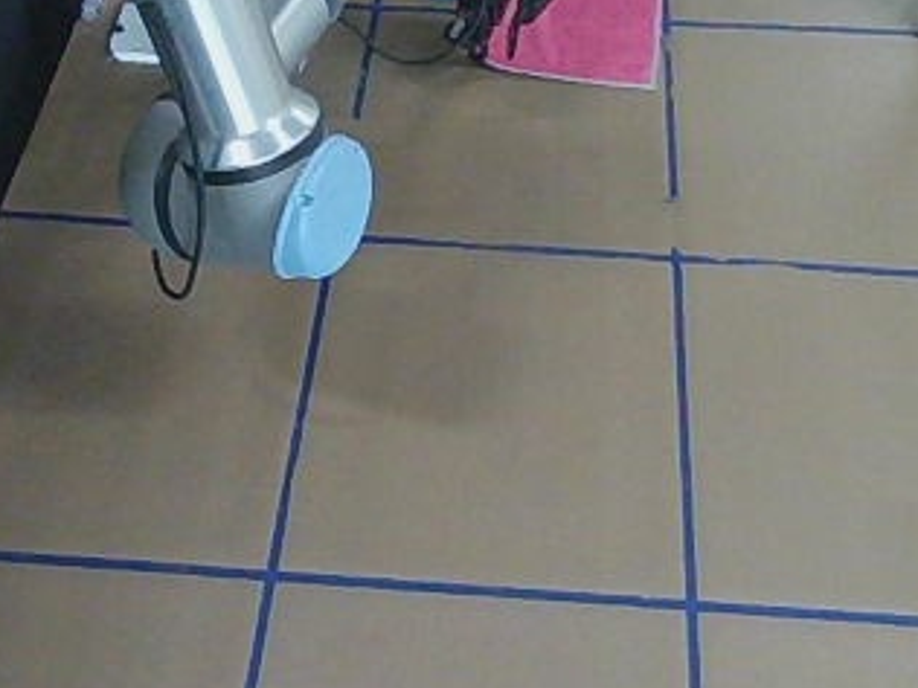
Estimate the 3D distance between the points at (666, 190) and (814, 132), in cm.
21.8
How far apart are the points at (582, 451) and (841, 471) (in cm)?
26.2
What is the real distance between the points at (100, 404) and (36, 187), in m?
0.322
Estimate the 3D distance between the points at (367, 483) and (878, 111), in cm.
81.2
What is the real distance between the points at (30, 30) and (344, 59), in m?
0.486
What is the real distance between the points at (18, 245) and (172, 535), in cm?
42.1
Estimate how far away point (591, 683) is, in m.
0.965
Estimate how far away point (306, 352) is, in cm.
116.2
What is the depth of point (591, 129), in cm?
134.8
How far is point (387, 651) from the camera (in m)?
0.979
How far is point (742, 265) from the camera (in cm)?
122.8
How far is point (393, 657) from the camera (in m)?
0.977
